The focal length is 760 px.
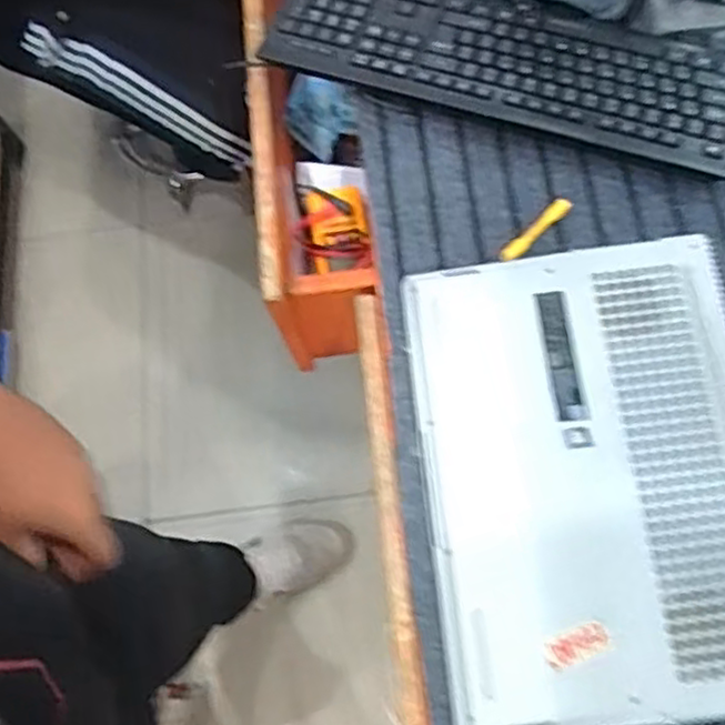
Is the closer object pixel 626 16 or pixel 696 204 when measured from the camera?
pixel 696 204

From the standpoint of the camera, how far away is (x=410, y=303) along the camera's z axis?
2.107 feet

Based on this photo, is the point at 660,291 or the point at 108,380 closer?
the point at 660,291

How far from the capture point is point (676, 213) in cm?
65.6

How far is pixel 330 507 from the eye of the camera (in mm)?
1383

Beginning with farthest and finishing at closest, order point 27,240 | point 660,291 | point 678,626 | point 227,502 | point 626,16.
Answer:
point 27,240, point 227,502, point 626,16, point 660,291, point 678,626

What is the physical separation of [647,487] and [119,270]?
1290mm

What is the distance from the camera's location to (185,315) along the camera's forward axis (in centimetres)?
156.5

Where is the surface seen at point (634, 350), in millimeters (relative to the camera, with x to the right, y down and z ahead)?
(216, -10, 597)

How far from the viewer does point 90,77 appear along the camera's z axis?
1.06m

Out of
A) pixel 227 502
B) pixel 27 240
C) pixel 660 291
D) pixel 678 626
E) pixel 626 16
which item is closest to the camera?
pixel 678 626

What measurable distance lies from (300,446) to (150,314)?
0.43m

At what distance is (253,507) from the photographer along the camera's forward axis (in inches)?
55.55

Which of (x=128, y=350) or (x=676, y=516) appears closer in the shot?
(x=676, y=516)

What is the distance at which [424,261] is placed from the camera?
0.66m

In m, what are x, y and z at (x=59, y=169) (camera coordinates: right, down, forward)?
(-0.633, -0.405, 1.619)

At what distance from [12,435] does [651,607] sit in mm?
431

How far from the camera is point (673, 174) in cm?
65.8

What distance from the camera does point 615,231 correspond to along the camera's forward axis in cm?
66.3

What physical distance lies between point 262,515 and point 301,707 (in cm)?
32.8

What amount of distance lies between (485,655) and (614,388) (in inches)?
8.73

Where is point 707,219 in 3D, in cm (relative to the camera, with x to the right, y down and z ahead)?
(30.2, -12.5, 65.2)

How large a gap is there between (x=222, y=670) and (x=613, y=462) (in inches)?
38.04
